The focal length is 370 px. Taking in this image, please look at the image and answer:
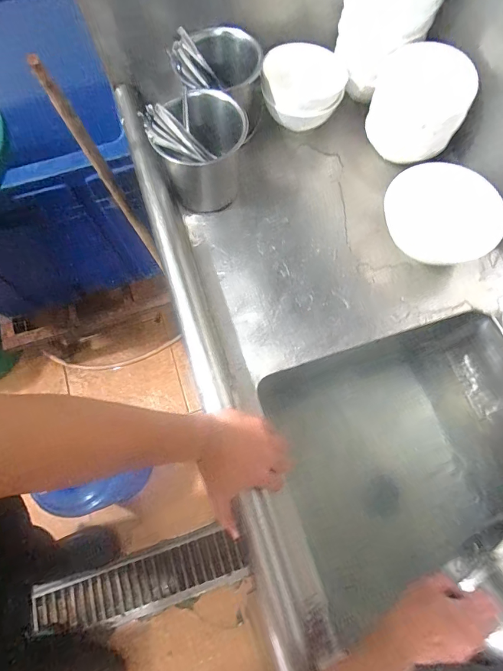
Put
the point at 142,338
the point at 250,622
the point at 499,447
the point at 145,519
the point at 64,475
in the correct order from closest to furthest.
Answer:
1. the point at 64,475
2. the point at 499,447
3. the point at 250,622
4. the point at 145,519
5. the point at 142,338

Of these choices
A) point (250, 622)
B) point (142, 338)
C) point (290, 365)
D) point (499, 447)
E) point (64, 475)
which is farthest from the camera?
point (142, 338)

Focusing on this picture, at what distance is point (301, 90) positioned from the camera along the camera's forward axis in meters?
0.650

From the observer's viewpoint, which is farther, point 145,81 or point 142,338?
point 142,338

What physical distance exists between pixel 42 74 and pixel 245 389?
0.500 metres

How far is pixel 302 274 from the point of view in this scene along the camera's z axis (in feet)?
2.027

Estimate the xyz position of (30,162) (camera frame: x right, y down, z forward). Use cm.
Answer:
(-41.2, -32.3, 68.9)

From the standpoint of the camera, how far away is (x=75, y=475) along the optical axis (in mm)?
298

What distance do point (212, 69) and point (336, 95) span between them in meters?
0.229

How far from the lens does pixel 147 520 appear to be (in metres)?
1.202

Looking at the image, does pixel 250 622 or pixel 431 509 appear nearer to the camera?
pixel 431 509

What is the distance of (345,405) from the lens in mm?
796

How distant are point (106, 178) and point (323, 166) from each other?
394 millimetres

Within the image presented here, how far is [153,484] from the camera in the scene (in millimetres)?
1231

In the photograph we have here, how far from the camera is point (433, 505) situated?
2.190 ft

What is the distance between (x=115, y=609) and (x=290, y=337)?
3.983 ft

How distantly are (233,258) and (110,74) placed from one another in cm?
41.2

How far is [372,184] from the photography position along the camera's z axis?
26.80 inches

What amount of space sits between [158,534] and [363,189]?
115.4cm

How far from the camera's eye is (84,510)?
2.979 feet

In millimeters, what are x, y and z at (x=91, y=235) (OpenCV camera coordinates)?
(-383, -238, 884)

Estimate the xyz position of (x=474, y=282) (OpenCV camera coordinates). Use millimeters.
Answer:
(367, -88, 609)

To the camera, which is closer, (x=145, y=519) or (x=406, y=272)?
(x=406, y=272)
